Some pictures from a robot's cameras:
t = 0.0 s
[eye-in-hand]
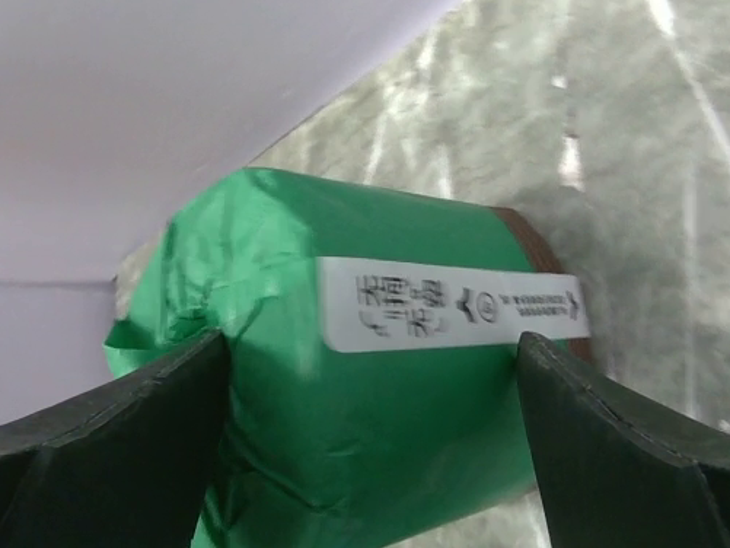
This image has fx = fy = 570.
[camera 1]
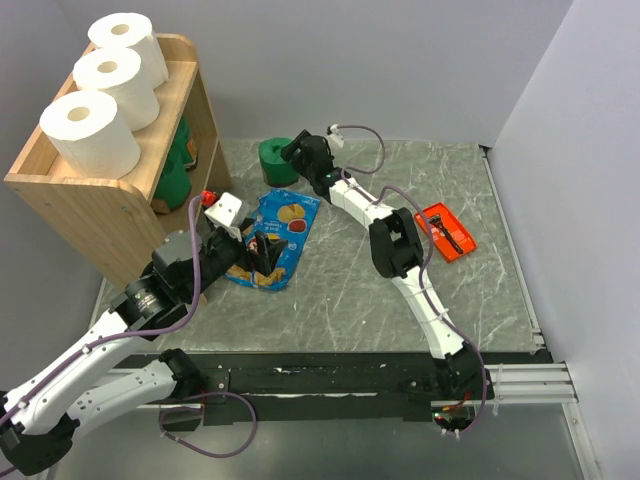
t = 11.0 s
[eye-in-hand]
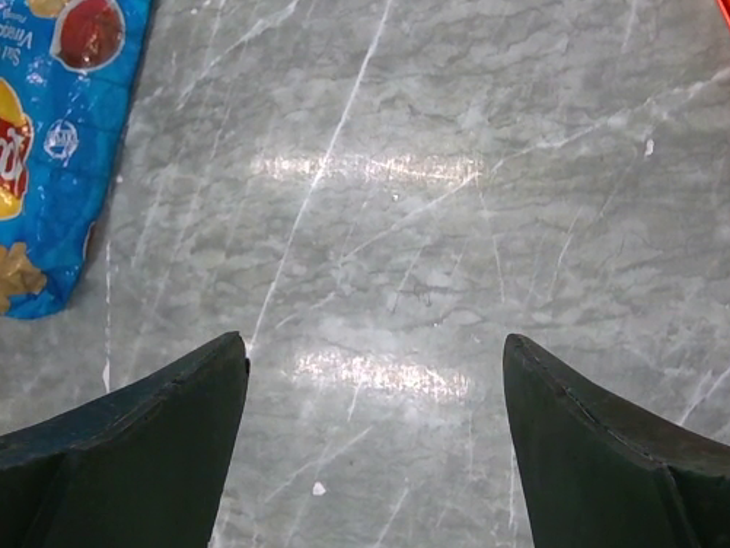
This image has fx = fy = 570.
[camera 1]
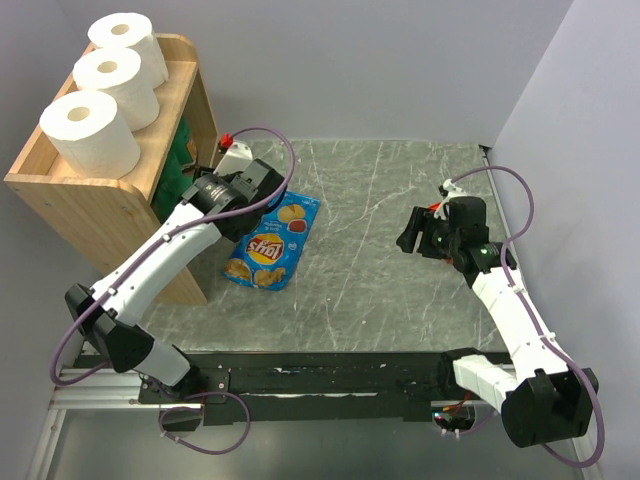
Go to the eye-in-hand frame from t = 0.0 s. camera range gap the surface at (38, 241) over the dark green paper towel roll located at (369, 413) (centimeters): 38
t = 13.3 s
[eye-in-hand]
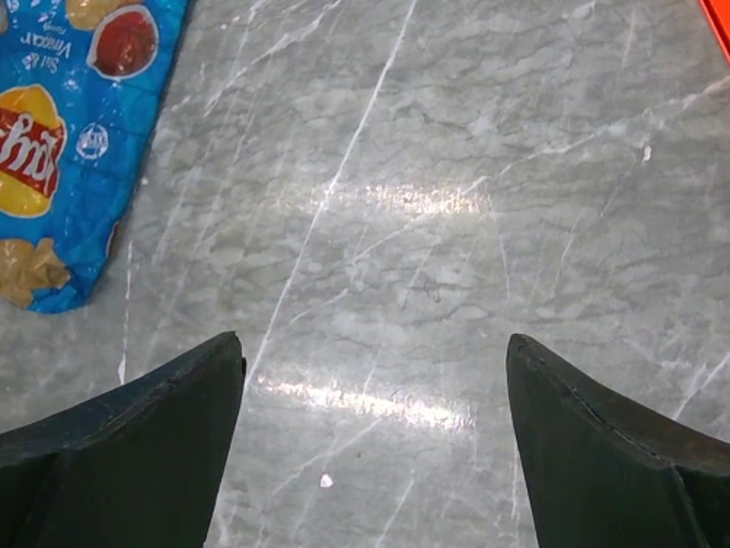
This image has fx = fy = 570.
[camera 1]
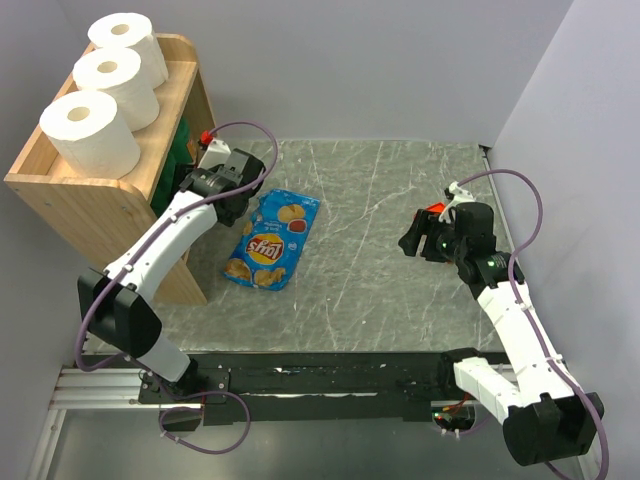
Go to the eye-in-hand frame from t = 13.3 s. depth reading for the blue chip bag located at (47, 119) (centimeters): 42
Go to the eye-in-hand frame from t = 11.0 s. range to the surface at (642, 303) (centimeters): 27
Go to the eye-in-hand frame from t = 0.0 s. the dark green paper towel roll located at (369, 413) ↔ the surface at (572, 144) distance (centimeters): 13
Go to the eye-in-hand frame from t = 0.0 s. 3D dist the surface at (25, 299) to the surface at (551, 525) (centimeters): 58
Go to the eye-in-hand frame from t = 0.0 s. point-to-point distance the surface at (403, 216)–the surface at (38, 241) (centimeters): 45
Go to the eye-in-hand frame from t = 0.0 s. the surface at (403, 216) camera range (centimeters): 15
